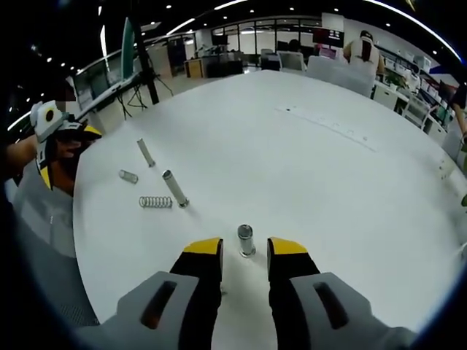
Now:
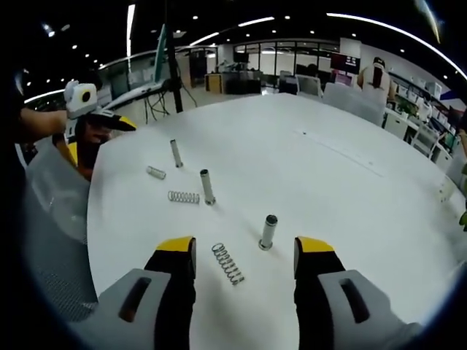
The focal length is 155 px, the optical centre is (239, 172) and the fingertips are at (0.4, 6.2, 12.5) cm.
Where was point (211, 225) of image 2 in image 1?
[186, 231]
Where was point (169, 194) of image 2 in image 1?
[140, 200]
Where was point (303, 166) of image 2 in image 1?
[289, 148]
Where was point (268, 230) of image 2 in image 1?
[244, 242]
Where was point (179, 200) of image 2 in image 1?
[151, 205]
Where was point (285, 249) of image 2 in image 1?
[263, 252]
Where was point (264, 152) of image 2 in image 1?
[244, 136]
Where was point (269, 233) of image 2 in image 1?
[247, 243]
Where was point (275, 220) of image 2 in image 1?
[250, 231]
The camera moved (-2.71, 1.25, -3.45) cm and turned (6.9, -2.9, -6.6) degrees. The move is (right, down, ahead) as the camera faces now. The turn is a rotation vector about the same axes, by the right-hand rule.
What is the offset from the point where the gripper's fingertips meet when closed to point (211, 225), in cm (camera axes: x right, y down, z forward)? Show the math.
In image 1: (186, 231)
Lens distortion: too large to triangulate
Estimated depth: about 19.6 cm
Right of the camera: about -3.7 cm
Down from the camera: about 7.1 cm
From the fingertips = (right, down, depth) - fingertips = (-3.7, 7.1, 19.6) - (0.4, 6.2, 12.5) = (-4.1, 0.9, 7.1) cm
Would closing now pinch that exact spot? no
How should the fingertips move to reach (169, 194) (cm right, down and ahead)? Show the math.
In image 1: (140, 200)
Lens distortion: too large to triangulate
Estimated depth: about 23.5 cm
Right of the camera: about -11.6 cm
Down from the camera: about 3.6 cm
From the fingertips = (right, down, depth) - fingertips = (-11.6, 3.6, 23.5) - (0.4, 6.2, 12.5) = (-12.0, -2.6, 11.0) cm
Would closing now pinch that exact spot? no
